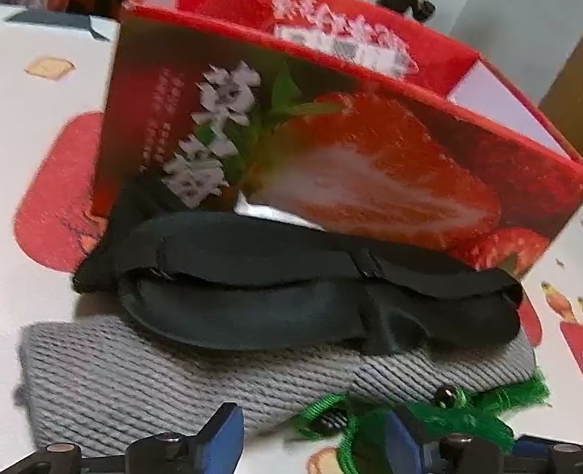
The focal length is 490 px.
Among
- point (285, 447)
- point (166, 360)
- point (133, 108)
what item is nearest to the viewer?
point (166, 360)

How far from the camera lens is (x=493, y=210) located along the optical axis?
0.959 ft

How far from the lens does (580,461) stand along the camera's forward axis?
0.253ft

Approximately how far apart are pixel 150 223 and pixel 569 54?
0.84 m

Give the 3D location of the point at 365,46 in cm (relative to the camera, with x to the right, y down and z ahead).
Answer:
(6.6, -18.0, 43.6)

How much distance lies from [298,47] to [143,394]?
166mm

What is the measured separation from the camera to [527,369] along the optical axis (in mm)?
278

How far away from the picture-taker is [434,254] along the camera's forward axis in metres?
0.30

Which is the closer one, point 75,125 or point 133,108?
point 133,108

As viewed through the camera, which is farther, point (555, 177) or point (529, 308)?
point (529, 308)

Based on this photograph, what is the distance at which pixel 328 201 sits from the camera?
28.2 cm

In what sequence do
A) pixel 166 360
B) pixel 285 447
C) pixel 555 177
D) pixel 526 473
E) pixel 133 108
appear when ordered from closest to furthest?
pixel 526 473 → pixel 166 360 → pixel 285 447 → pixel 133 108 → pixel 555 177

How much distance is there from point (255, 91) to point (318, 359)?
0.13 m

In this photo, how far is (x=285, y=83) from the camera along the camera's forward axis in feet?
0.77

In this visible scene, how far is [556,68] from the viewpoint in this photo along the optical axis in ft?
2.58

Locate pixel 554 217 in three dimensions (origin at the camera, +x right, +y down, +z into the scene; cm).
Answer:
(17.5, -1.7, 29.9)

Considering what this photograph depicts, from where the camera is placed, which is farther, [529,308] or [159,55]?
[529,308]

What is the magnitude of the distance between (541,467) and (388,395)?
13.5cm

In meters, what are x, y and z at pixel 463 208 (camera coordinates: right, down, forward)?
(0.104, -0.019, 0.290)

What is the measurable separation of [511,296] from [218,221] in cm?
18.5

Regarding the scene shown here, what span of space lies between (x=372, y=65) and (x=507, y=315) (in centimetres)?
27.8

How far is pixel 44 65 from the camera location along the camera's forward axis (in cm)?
39.5

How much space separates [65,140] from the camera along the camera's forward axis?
0.32m
